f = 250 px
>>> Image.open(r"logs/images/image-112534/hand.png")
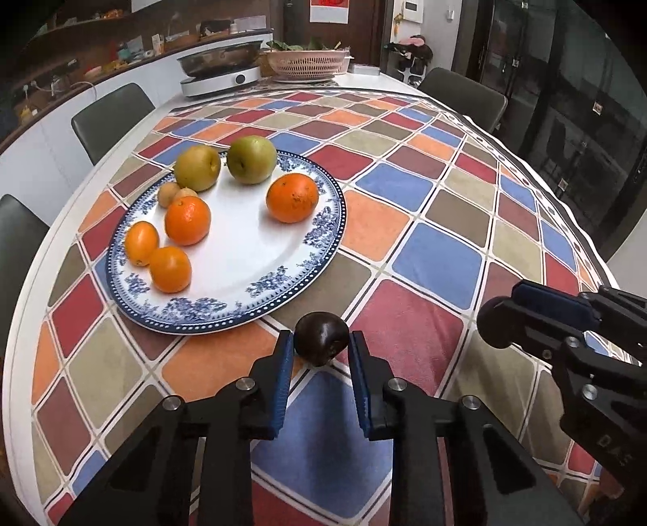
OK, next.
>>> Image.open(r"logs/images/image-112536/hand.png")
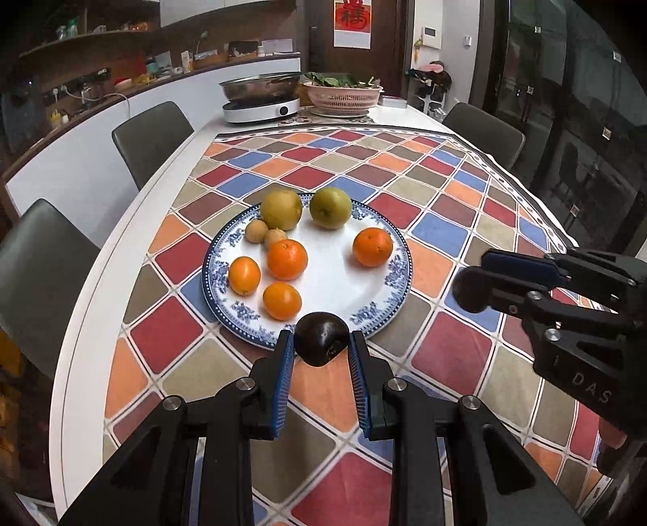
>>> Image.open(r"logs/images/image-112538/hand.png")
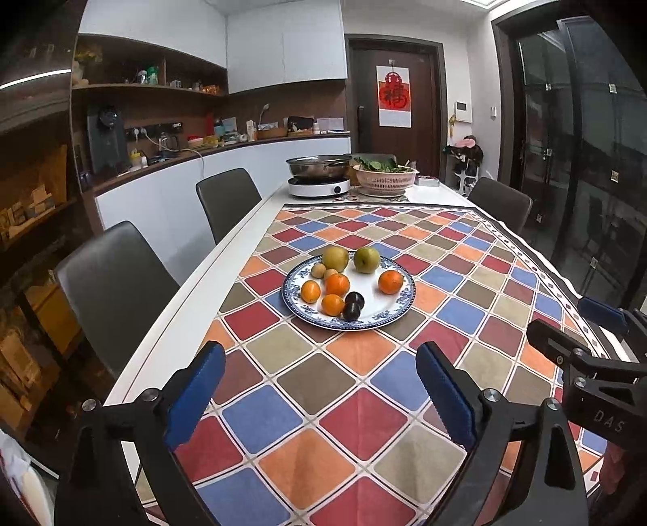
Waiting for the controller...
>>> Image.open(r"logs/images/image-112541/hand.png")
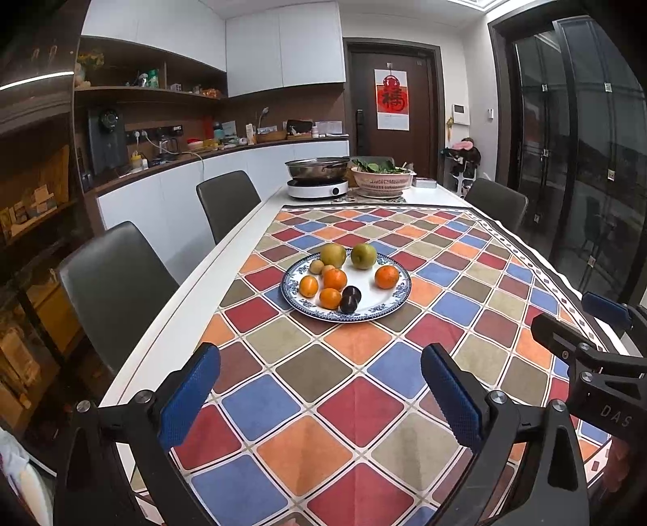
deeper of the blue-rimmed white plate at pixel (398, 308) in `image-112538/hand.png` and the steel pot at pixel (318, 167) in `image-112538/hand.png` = steel pot
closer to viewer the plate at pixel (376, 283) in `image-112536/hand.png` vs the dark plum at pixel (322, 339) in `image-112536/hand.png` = dark plum
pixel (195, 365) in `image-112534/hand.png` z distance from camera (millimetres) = 131
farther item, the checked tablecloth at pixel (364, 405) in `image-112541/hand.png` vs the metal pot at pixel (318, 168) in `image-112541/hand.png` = metal pot
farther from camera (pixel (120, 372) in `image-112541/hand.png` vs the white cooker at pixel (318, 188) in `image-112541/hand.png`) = white cooker at pixel (318, 188) in `image-112541/hand.png`
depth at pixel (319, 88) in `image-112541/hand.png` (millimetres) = 1747
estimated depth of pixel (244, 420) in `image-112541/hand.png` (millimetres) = 223
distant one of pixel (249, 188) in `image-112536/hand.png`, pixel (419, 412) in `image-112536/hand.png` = pixel (249, 188) in `image-112536/hand.png`
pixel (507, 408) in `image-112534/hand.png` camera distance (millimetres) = 113
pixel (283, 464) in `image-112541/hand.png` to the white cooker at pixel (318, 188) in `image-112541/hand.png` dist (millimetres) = 869
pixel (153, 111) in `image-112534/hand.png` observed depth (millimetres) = 511
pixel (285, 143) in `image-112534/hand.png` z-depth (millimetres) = 292
